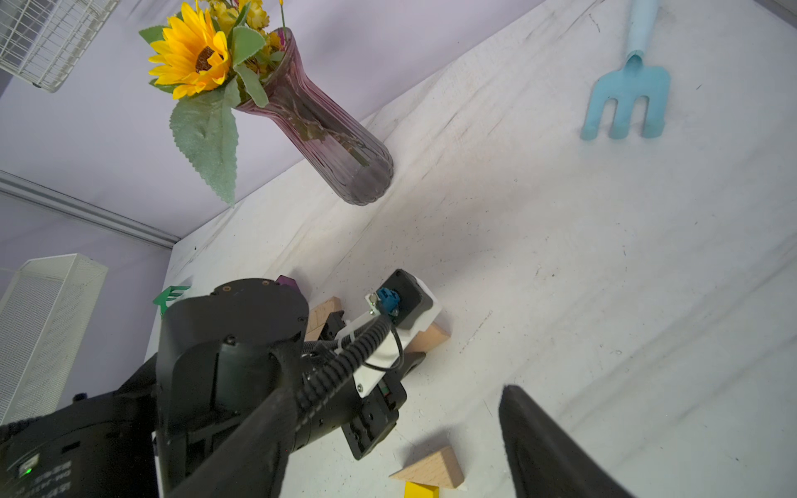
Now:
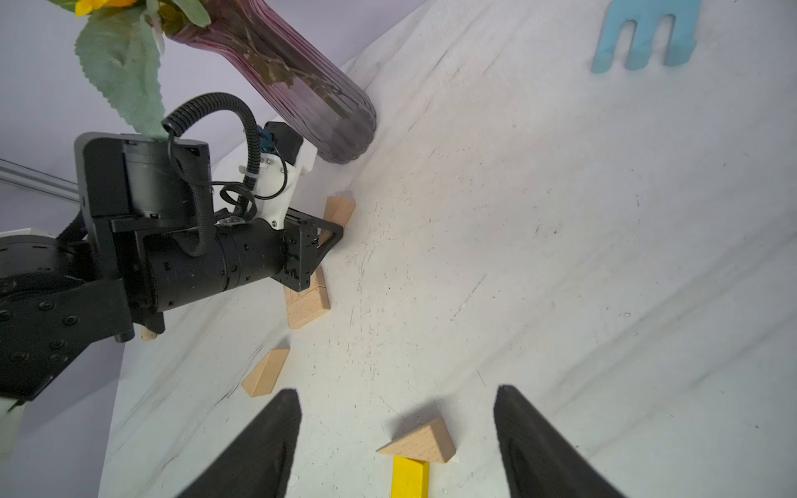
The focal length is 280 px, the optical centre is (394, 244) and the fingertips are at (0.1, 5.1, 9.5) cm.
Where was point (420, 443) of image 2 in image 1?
[431, 469]
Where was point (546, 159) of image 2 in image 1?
[544, 210]
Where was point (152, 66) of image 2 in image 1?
[230, 142]
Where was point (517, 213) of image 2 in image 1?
[519, 256]
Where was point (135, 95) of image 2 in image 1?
[215, 162]
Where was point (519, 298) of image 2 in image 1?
[522, 334]
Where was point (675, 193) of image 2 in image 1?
[655, 245]
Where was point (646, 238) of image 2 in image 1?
[633, 283]
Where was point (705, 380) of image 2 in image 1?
[689, 415]
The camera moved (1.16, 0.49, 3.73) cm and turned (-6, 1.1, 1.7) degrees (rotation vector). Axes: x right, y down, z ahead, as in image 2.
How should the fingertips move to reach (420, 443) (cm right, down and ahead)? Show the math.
In image 1: (431, 469)
Lens distortion: small, but non-square pixels can throw off triangulation
Estimated depth: about 23.7 cm
Right of the camera: about 2.3 cm
Down from the camera: about 15.7 cm
From the fingertips = (right, down, depth) - fingertips = (2.3, 15.7, 23.7) - (0.1, 5.1, 9.5) = (2.2, 10.6, 14.2) cm
Would the fingertips close on that exact spot? no
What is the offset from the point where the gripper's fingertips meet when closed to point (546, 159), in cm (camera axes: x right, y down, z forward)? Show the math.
In image 1: (544, 210)
Lens distortion: small, but non-square pixels can throw off triangulation
Estimated depth: about 27.5 cm
Right of the camera: about 15.0 cm
Down from the camera: about -7.9 cm
From the fingertips = (right, down, depth) - fingertips = (15.0, -7.9, 27.5) - (0.1, 5.1, 9.5) = (14.9, -13.0, 18.0) cm
Would the fingertips close on that exact spot? no
